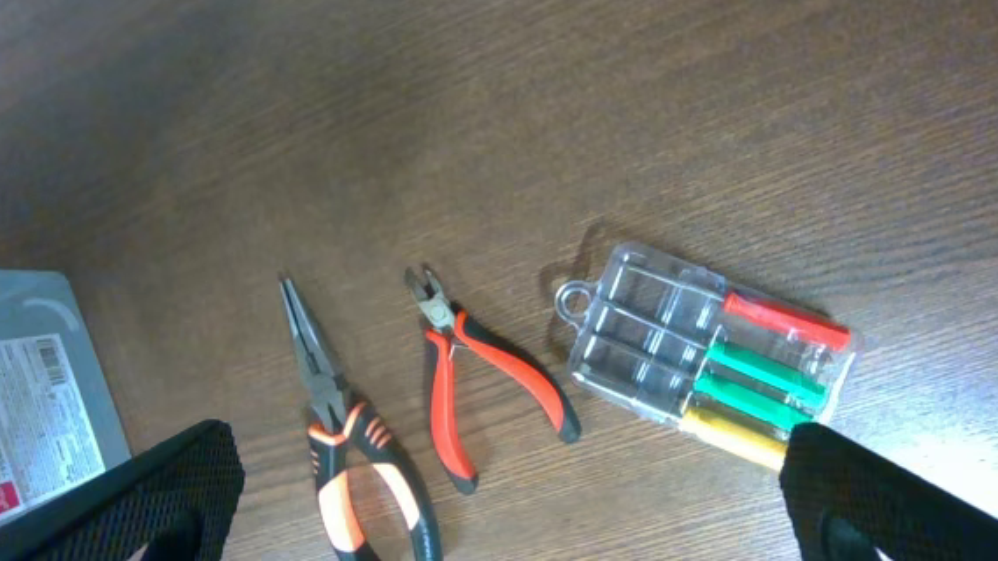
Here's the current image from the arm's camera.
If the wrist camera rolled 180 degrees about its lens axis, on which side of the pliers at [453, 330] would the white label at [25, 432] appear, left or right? right
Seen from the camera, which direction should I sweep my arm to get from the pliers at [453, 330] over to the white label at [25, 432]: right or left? left
